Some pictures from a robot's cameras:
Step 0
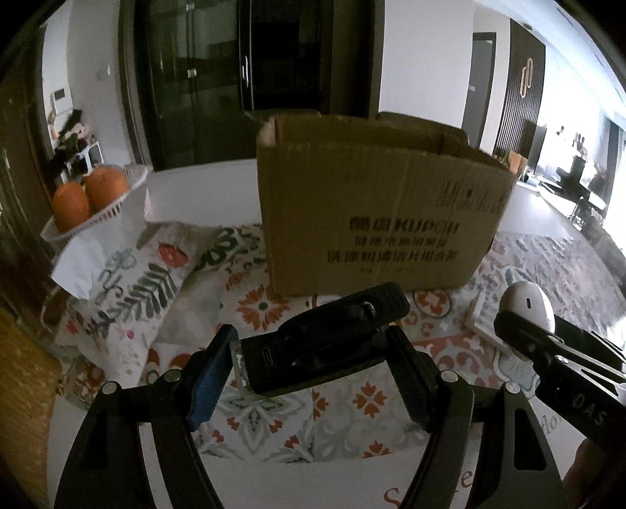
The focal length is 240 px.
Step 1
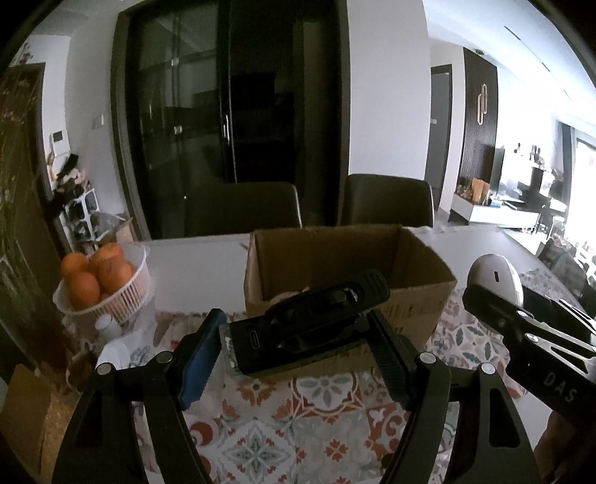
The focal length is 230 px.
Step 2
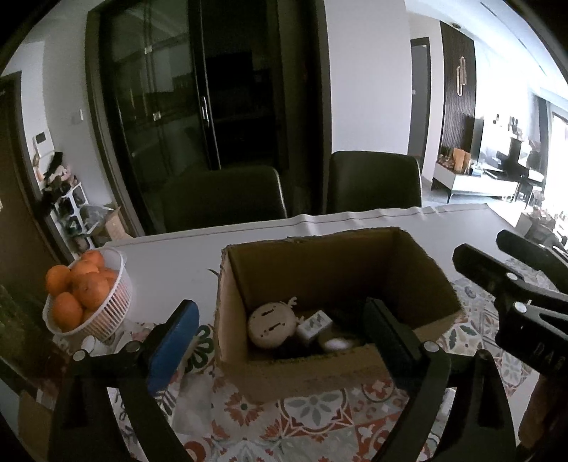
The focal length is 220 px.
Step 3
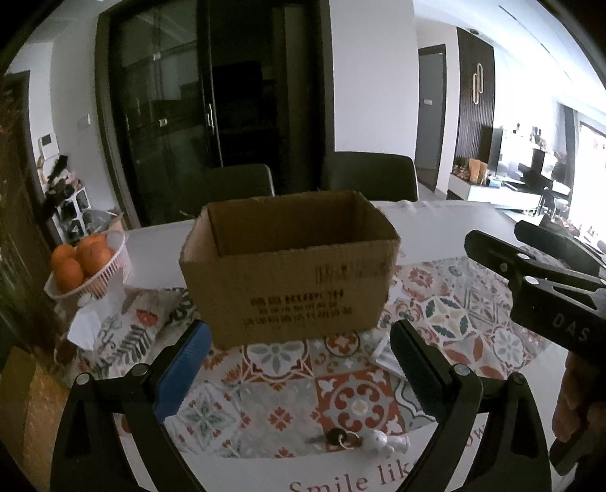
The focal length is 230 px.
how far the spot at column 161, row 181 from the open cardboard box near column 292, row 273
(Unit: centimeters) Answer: around 162.3 centimetres
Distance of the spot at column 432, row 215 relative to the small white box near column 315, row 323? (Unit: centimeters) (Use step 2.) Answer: around 52.7 centimetres
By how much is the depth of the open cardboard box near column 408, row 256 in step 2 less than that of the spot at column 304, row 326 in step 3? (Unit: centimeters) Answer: 3.8 centimetres
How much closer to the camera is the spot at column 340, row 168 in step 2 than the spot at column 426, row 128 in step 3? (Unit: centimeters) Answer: 190.8 centimetres
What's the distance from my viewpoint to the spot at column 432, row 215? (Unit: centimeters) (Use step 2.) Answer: around 53.8 centimetres
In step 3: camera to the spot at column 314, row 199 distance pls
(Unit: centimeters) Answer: around 33.4 centimetres
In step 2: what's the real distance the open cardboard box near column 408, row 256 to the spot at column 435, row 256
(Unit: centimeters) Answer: around 25.4 centimetres
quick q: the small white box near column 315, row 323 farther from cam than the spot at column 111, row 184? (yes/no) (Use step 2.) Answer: no
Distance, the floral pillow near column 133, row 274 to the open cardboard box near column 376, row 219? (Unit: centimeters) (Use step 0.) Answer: around 22.2 centimetres
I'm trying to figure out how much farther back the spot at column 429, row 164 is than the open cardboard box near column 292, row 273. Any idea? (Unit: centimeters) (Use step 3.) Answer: around 254.7 centimetres
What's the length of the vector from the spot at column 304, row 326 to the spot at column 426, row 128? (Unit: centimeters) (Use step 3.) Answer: around 351.9 centimetres
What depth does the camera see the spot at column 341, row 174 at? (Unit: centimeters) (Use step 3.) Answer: around 79.0 centimetres
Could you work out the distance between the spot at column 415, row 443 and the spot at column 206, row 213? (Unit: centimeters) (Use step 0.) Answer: around 40.8 centimetres
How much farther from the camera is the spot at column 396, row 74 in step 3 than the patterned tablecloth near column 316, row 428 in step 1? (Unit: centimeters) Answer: 81.6 centimetres
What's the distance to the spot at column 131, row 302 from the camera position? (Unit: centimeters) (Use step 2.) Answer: around 36.5 centimetres
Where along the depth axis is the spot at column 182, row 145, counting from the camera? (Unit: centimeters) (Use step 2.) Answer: around 123.3 centimetres
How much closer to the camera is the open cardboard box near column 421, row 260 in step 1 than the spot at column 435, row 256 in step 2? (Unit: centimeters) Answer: 12.7 centimetres
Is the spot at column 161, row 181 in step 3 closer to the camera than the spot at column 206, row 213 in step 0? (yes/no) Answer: no
